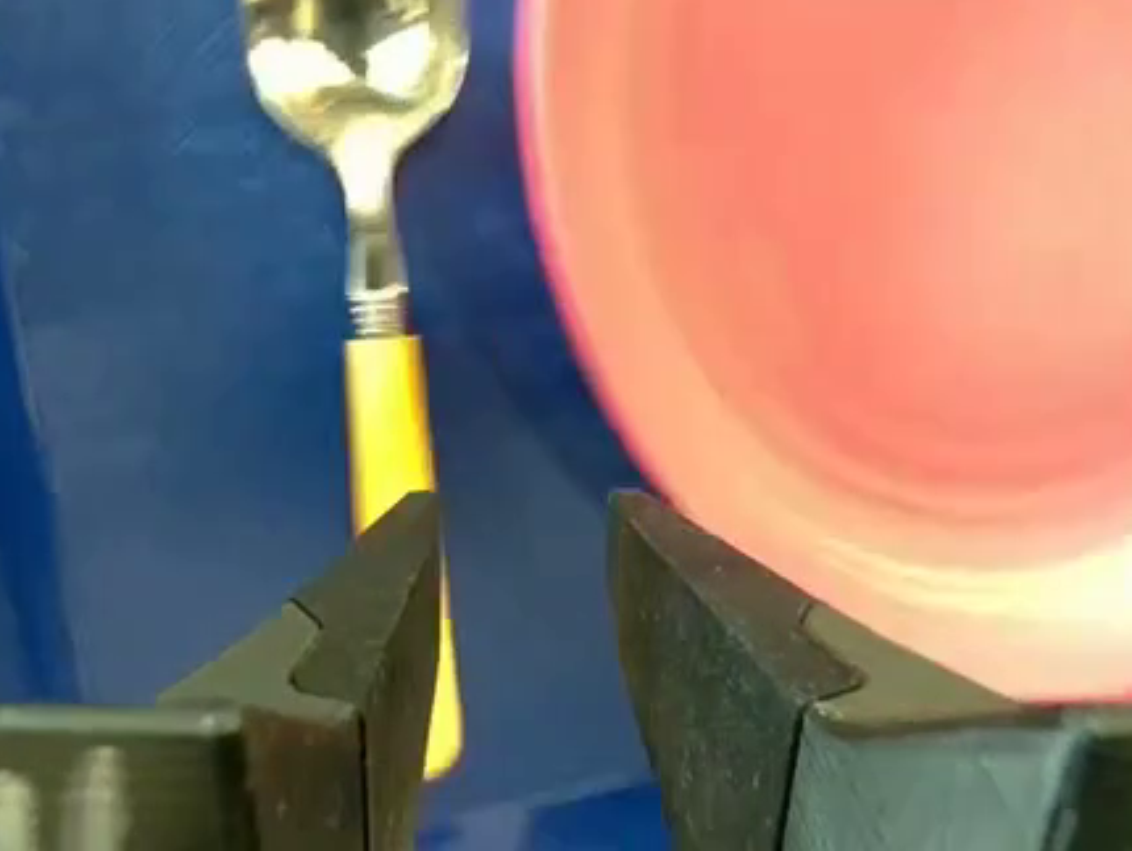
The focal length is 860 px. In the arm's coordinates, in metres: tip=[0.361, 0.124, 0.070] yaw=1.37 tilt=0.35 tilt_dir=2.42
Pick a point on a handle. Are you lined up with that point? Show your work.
Handle: pixel (383, 359)
Spot straight below the gripper: (441, 455)
Error right in the image ≈ -0.013 m
Error up in the image ≈ 0.021 m
Image right, in the arm's axes = (cos(yaw), sin(yaw)) = (cos(1.37), sin(1.37)) = (0.199, 0.980)
Image up, in the arm's axes = (-sin(yaw), cos(yaw)) = (-0.980, 0.199)
Move = error right × image right + error up × image up = -0.013 × (0.199, 0.980) + 0.021 × (-0.980, 0.199) = (-0.023, -0.009) m
Target = tip + move = (0.361, 0.124) + (-0.023, -0.009) = (0.338, 0.115) m
Distance to move = √((-0.023)² + (-0.009)²) = 0.025 m
Lined up (within 0.02 m)? 0.025 ≥ 0.02, so no
